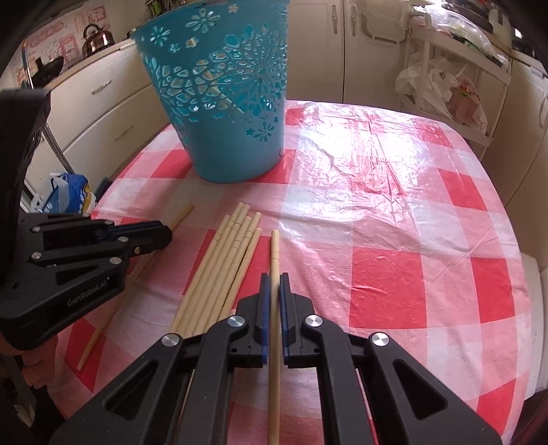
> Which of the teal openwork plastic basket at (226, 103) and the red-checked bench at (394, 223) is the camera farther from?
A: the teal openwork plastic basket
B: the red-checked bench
B
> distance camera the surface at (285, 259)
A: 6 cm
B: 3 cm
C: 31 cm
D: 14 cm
D
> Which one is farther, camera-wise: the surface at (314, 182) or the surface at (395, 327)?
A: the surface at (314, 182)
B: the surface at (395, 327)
A
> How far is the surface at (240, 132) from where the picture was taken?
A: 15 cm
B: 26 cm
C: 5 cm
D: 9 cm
A
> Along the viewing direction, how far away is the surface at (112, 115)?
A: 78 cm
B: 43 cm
A
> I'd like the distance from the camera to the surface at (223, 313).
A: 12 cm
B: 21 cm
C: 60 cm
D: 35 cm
A
